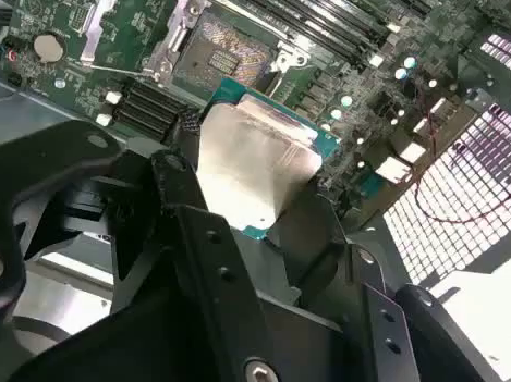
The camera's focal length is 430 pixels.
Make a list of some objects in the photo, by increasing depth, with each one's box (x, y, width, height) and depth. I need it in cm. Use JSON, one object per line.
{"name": "metal CPU socket", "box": [173, 12, 102, 81], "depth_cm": 30.1}
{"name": "black cable", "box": [12, 316, 60, 27], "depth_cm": 37.0}

